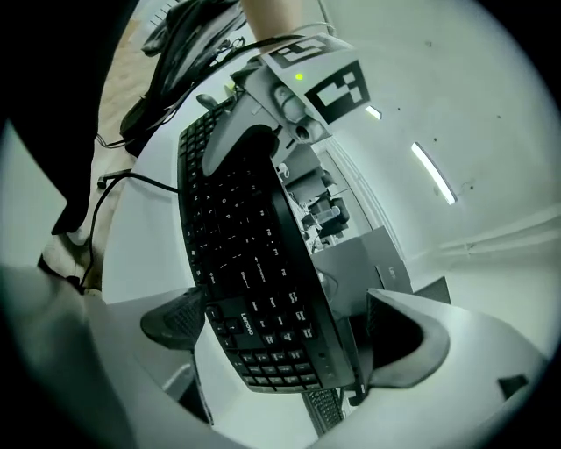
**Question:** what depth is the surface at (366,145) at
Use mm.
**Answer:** 2741 mm

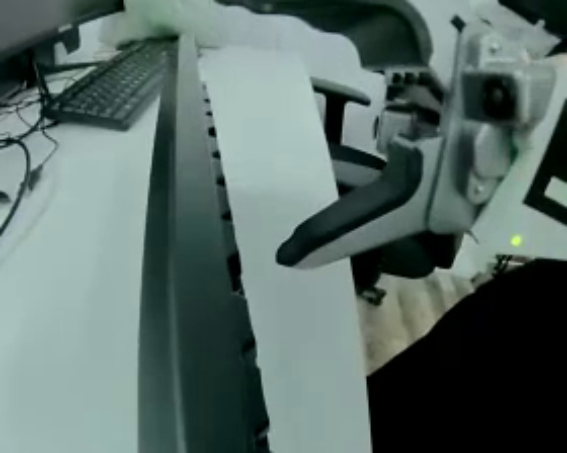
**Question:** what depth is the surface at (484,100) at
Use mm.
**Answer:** 137 mm

